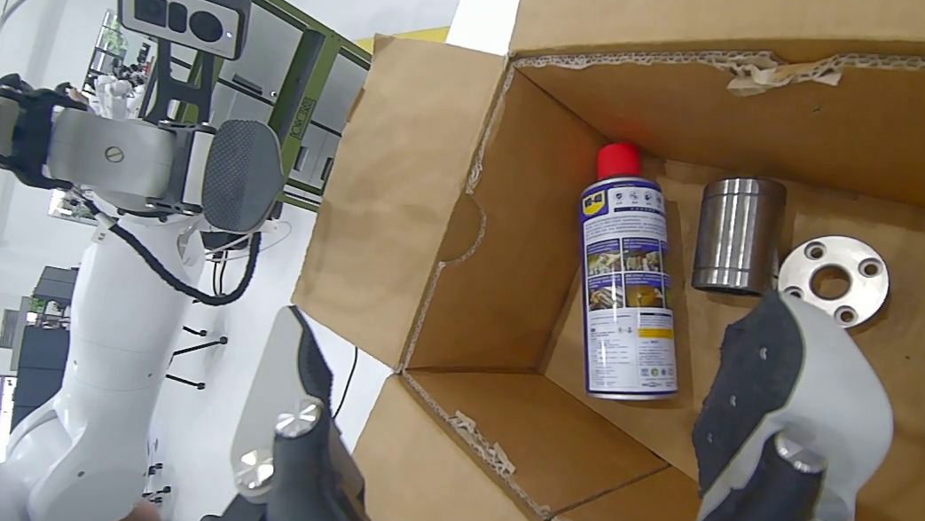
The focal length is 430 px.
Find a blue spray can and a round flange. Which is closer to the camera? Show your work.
Blue spray can: at (630, 287), depth ≈ 28.9 cm
Round flange: at (835, 278), depth ≈ 25.7 cm
Comparison: 25.7 < 28.9
Answer: round flange
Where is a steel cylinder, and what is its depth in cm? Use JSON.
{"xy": [739, 234], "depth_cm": 26.3}
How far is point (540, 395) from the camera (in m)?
0.365
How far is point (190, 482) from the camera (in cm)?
292.1
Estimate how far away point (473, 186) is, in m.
0.294
